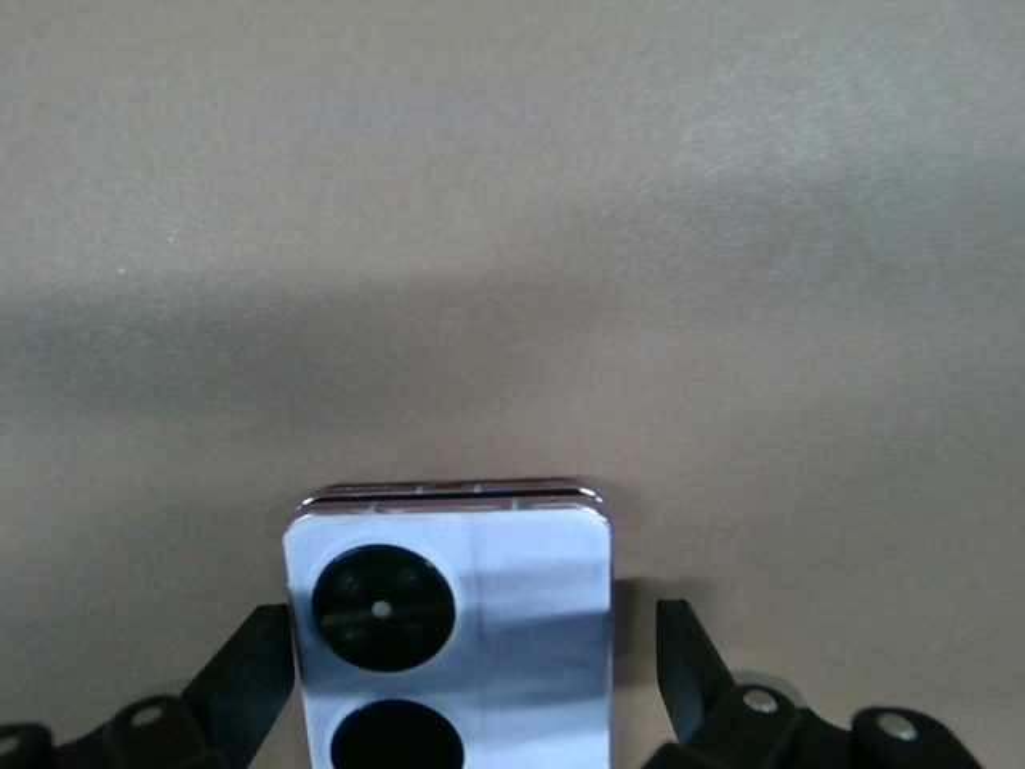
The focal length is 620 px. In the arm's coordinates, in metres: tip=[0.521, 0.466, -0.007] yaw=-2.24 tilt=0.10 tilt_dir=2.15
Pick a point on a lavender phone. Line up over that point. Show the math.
Lavender phone: at (452, 601)
Spot straight below the gripper: (475, 612)
Error right in the picture ≈ -0.003 m
Error up in the picture ≈ 0.020 m
Picture right, in the arm's axes = (cos(yaw), sin(yaw)) = (cos(-2.24), sin(-2.24)) = (-0.620, -0.784)
Picture up, in the arm's axes = (-sin(yaw), cos(yaw)) = (0.784, -0.620)
Move = error right × picture right + error up × picture up = -0.003 × (-0.620, -0.784) + 0.020 × (0.784, -0.620) = (0.018, -0.010) m
New position = tip + move = (0.521, 0.466) + (0.018, -0.010) = (0.539, 0.456) m
Distance to move = √(0.018² + (-0.010)²) = 0.021 m
Lined up to begin with (within 0.02 m)? 0.021 ≥ 0.02, so no
